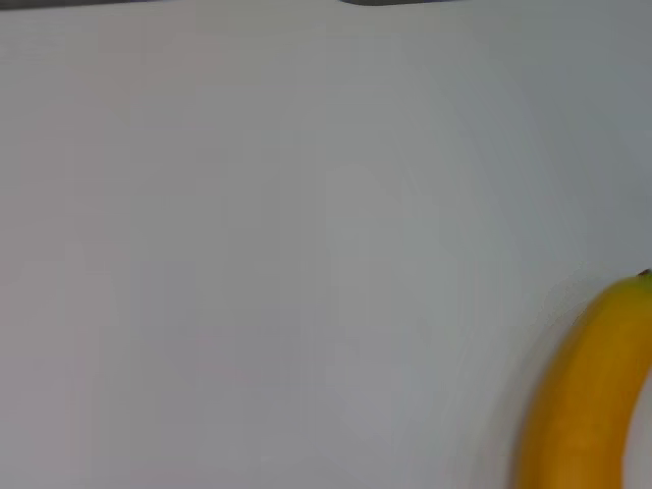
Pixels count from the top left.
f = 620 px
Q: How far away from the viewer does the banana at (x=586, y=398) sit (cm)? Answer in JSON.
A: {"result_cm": 26.2}
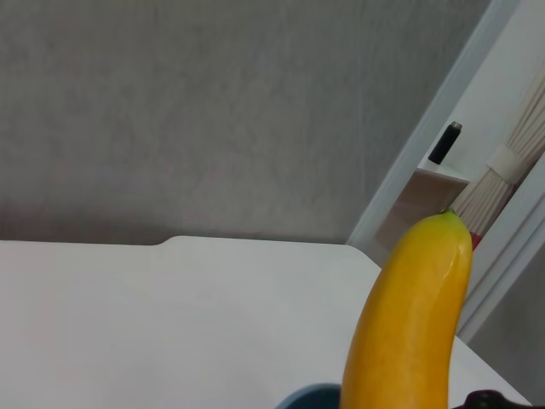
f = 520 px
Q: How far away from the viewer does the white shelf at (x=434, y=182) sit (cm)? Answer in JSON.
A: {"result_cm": 147.8}
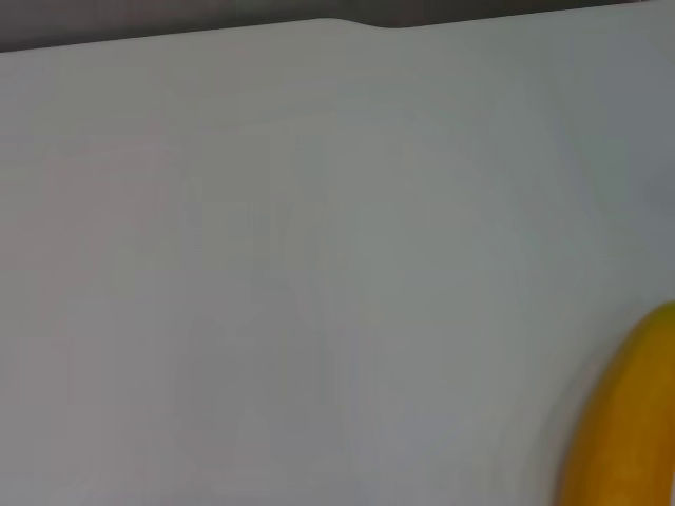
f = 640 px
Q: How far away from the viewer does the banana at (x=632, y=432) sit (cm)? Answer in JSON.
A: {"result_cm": 25.9}
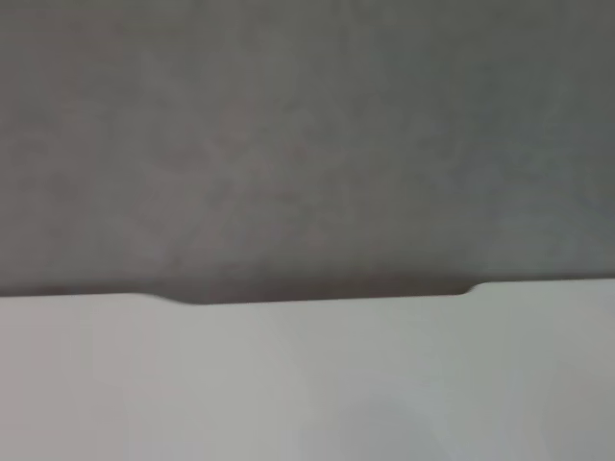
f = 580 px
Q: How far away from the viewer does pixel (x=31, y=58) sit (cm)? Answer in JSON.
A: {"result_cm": 36.9}
